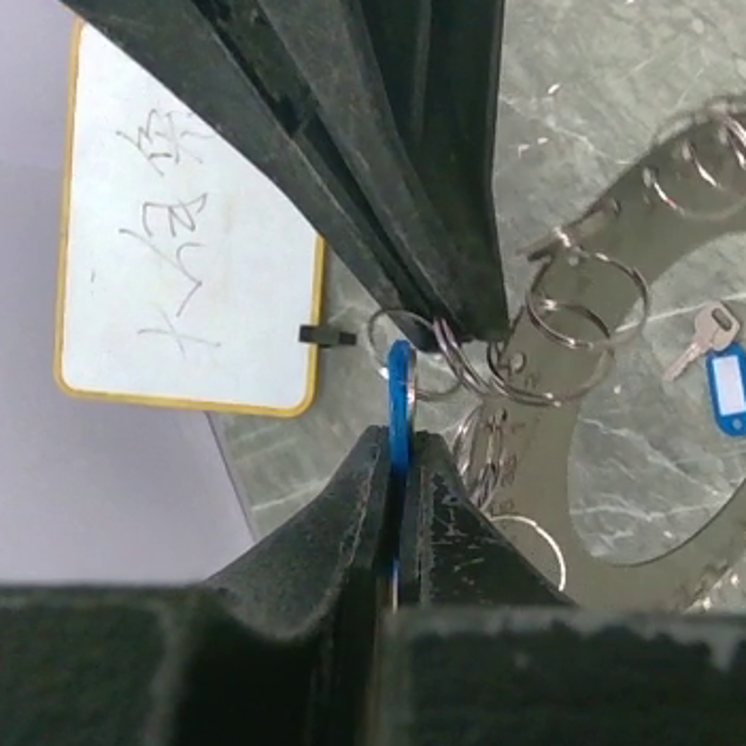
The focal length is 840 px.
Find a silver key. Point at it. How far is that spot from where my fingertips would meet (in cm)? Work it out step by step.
Where the fingertips would meet: pixel (451, 461), depth ≈ 14.9 cm
Silver key: pixel (717, 328), depth ≈ 43.6 cm
Forward = object depth − fingertip depth = 43.6 − 14.9 = 28.7 cm
Right of the fingertips ≈ 14.2 cm
Down from the fingertips ≈ -3.3 cm
Straight-line distance = √(forward² + right² + down²) = √(28.7² + 14.2² + (-3.3)²) = 32.2 cm
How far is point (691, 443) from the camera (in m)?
0.447
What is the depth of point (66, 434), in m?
0.685
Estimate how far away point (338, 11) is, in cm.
11.1
